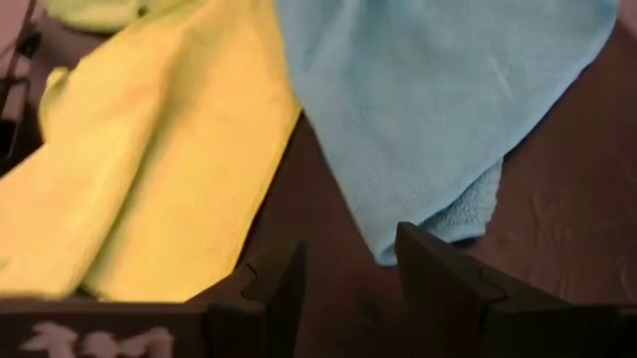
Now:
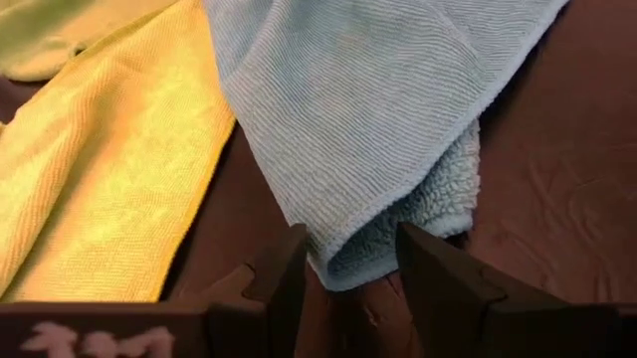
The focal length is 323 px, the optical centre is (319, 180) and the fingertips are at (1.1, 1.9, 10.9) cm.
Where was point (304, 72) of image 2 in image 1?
[368, 84]
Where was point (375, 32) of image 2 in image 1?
[432, 58]
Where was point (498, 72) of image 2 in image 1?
[526, 118]
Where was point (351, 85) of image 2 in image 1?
[409, 105]
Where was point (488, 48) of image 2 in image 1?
[521, 92]
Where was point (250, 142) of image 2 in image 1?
[322, 144]
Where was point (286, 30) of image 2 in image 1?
[354, 40]
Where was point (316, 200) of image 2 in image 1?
[377, 203]
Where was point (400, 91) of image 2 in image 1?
[448, 119]
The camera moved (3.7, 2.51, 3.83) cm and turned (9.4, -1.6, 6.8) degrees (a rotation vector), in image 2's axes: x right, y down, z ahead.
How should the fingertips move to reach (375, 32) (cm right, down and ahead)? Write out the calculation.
Match in image 1: (432, 58)
Lens distortion: small
Without the rotation = (432, 58) rotated by (-9.4, 1.6, -6.8) degrees = (425, 102)
Disparity in y = 102 - 32 = 70 px
Pixels from centre = 102 - 180 = -78 px
Depth = (focal length * move down - pixels from centre * move ahead) / disparity = (323 * 2.51 - (-78) * 3.83) / 70 = (810.73 - (-298.74)) / 70 = 1109.47 / 70 = 15.8 cm
Right of the camera = (x - centre x) * depth / focal length = (375 - 319) * 15.8 / 323 = 2.7 cm
Down from the camera = (y - centre y) * depth / focal length = (32 - 180) * 15.8 / 323 = -7.2 cm
Offset = (right, down, depth) - fingertips = (2.7, -7.2, 15.8) - (1.1, 1.9, 10.9) = (1.6, -9.1, 4.9) cm
Between the fingers? no
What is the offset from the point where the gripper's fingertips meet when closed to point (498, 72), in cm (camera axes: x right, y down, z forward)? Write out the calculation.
Match in image 1: (526, 118)
Lens distortion: small
Without the rotation = (526, 118) rotated by (-9.4, 1.6, -6.8) degrees = (528, 147)
Disparity in y = 147 - 72 = 75 px
Pixels from centre = 147 - 180 = -33 px
Depth = (focal length * move down - pixels from centre * move ahead) / disparity = (323 * 2.51 - (-33) * 3.83) / 75 = (810.73 - (-126.39)) / 75 = 937.12 / 75 = 12.5 cm
Right of the camera = (x - centre x) * depth / focal length = (498 - 319) * 12.5 / 323 = 6.9 cm
Down from the camera = (y - centre y) * depth / focal length = (72 - 180) * 12.5 / 323 = -4.2 cm
Offset = (right, down, depth) - fingertips = (6.9, -4.2, 12.5) - (1.1, 1.9, 10.9) = (5.8, -6.1, 1.6) cm
Between the fingers? no
